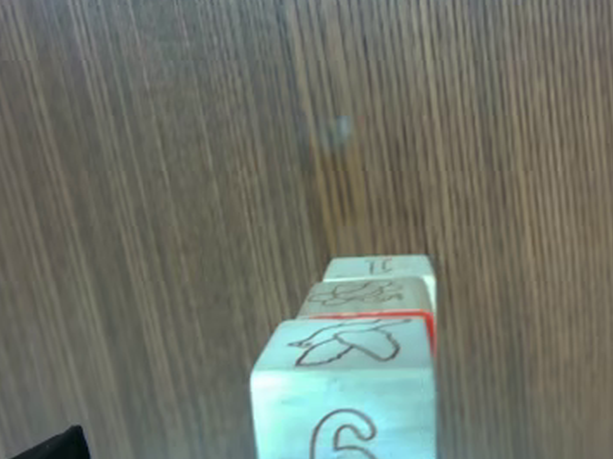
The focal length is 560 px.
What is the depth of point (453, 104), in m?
0.168
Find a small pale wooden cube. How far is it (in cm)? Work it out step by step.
Location: (342, 392)
Opposite edges: (254, 423), (434, 423)
Size in the image = 434 - 254 = 180 px
True size ≈ 3.0 cm
Distance = focal length × true size / size in the image = 560 × 3.0 / 180 = 9.3 cm
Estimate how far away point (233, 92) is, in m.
0.170
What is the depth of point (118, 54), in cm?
16.9
